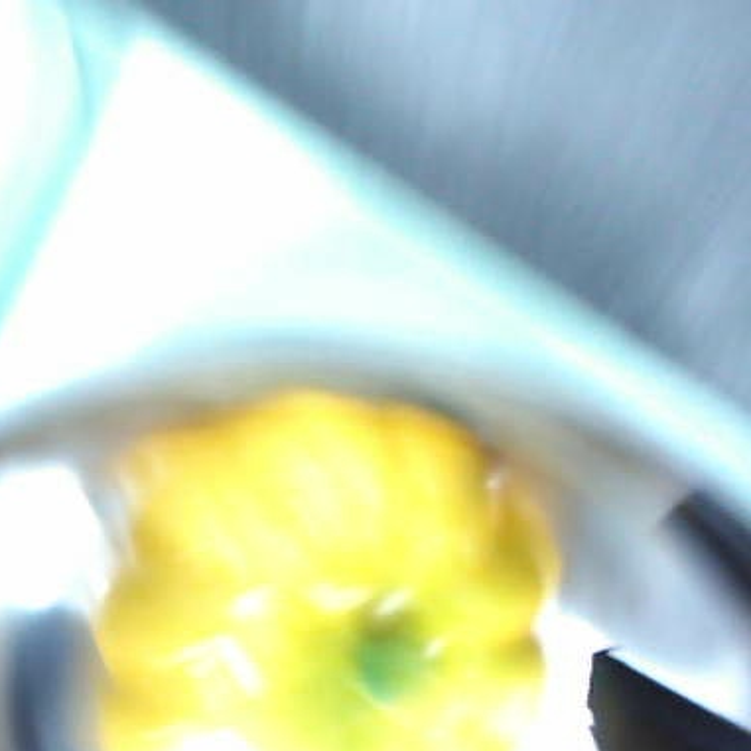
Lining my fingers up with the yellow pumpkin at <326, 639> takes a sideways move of 9 millimetres to the right.
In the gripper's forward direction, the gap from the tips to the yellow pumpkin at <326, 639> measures 17 millimetres.
